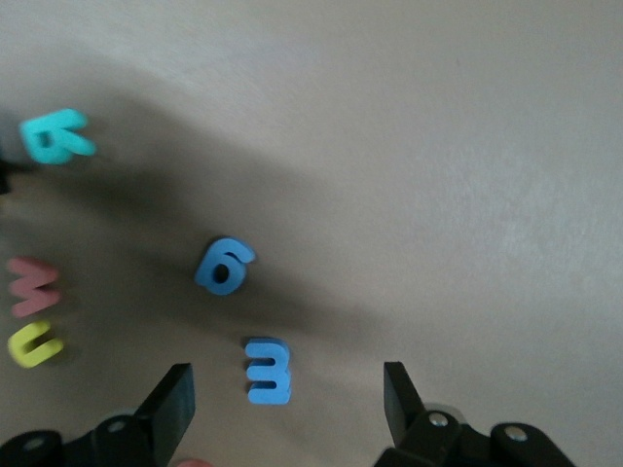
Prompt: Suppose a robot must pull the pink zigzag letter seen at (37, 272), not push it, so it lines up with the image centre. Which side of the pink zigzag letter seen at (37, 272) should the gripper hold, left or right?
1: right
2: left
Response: 1

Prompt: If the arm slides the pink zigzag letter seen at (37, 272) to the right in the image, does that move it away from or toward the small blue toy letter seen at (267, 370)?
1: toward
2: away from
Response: 1

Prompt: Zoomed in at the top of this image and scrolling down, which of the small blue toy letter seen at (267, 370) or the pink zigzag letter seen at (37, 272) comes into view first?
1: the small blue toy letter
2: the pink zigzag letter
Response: 2

